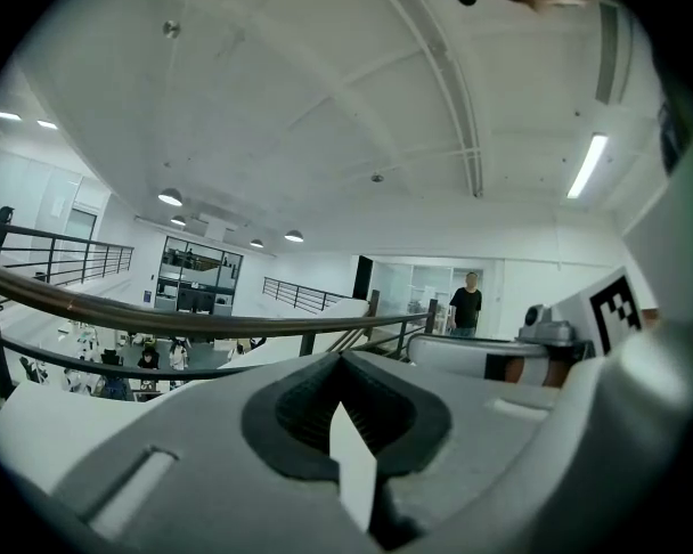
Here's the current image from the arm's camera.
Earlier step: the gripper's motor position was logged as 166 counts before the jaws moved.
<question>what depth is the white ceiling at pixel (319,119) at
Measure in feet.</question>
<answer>7 feet</answer>
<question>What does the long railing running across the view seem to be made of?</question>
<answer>The railing looks like it is made of dark metal.</answer>
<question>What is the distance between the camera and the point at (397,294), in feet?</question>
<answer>19 feet</answer>
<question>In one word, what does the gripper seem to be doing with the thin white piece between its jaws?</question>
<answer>Holding</answer>
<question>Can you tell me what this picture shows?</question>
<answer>A fisheye view past a grey gripper shows a bright white indoor space with dark railings, a lower floor on the left, and a person in a dark shirt standing in the background.</answer>
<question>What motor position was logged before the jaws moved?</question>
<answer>The logged motor position was 166 counts.</answer>
